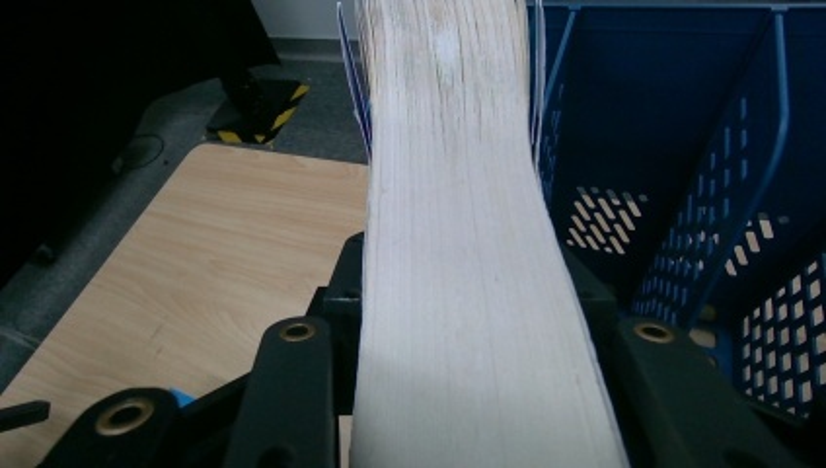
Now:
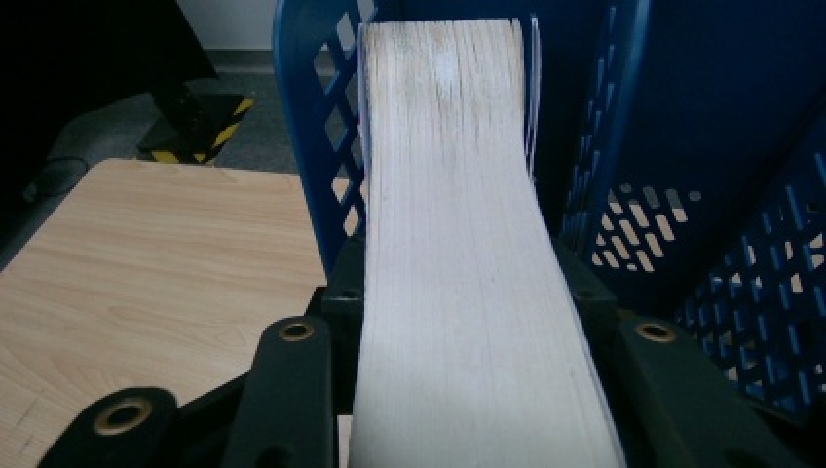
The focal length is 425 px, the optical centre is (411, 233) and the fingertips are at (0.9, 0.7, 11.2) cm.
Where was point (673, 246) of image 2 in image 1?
[634, 234]
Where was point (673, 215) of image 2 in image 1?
[630, 210]
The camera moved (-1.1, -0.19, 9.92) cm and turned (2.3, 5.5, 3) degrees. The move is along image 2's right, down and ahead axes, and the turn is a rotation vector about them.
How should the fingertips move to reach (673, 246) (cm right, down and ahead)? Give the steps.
Same point in image 1: (634, 234)
Lens distortion: small
Without the rotation = (634, 234) rotated by (-2.3, -5.5, -3) degrees = (585, 241)
Shift in x = 585 - 673 = -88 px
Pixels from centre = 585 - 411 = 174 px
Depth = (focal length · move right - pixels from centre · move ahead) / shift = (425 · (-1.1) - 174 · 9.92) / (-88) = (-467.5 - 1726.08) / (-88) = -2193.58 / (-88) = 24.9 cm
Right of the camera = (x - centre x) · depth / focal length = (673 - 411) · 24.9 / 425 = 15.4 cm
Down from the camera = (y - centre y) · depth / focal length = (246 - 233) · 24.9 / 425 = 0.8 cm
Offset = (right, down, depth) - fingertips = (15.4, 0.8, 24.9) - (0.9, 0.7, 11.2) = (14.5, 0.1, 13.7) cm
If I closed now, would that point be between the fingertips? no
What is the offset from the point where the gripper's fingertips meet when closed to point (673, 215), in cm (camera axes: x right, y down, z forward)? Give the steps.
Same point in image 1: (630, 210)
Lens distortion: small
Without the rotation = (630, 210) rotated by (-2.3, -5.5, -3) degrees = (579, 218)
Shift in x = 579 - 673 = -94 px
Pixels from centre = 579 - 411 = 168 px
Depth = (focal length · move right - pixels from centre · move ahead) / shift = (425 · (-1.1) - 168 · 9.92) / (-94) = (-467.5 - 1666.56) / (-94) = -2134.06 / (-94) = 22.7 cm
Right of the camera = (x - centre x) · depth / focal length = (673 - 411) · 22.7 / 425 = 14.0 cm
Down from the camera = (y - centre y) · depth / focal length = (215 - 233) · 22.7 / 425 = -1.0 cm
Offset = (right, down, depth) - fingertips = (14.0, -1.0, 22.7) - (0.9, 0.7, 11.2) = (13.1, -1.7, 11.5) cm
If I closed now, would that point be between the fingertips? no
